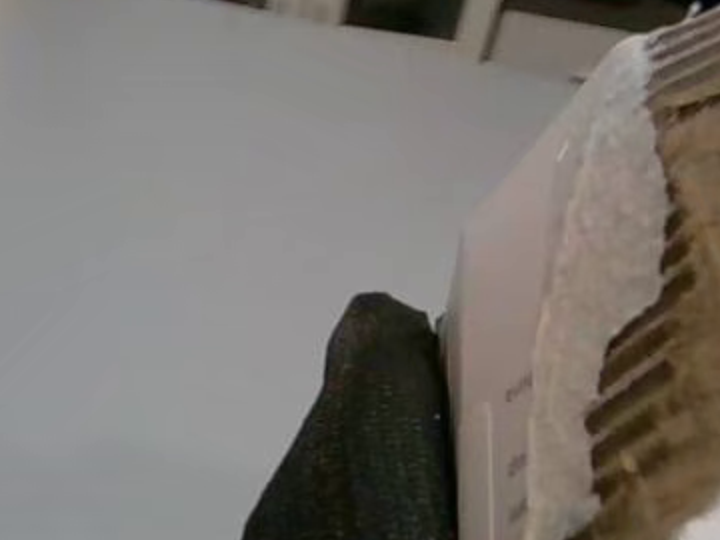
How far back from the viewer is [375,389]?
0.07 m

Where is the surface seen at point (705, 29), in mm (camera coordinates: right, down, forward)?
(31, -22, 72)

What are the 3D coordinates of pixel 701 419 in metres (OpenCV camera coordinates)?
(0.025, 0.011, 0.058)

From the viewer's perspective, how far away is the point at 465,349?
0.07 meters

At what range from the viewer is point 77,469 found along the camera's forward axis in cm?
19.3

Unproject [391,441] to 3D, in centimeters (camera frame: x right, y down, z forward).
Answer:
(0.2, 1.4, 6.5)

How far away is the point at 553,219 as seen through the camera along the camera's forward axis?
6.8 cm

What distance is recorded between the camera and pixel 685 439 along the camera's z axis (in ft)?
0.19

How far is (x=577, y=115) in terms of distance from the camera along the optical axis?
74 mm

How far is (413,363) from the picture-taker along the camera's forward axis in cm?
7.3

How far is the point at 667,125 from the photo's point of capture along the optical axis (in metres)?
0.07

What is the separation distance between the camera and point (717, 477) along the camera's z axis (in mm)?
58
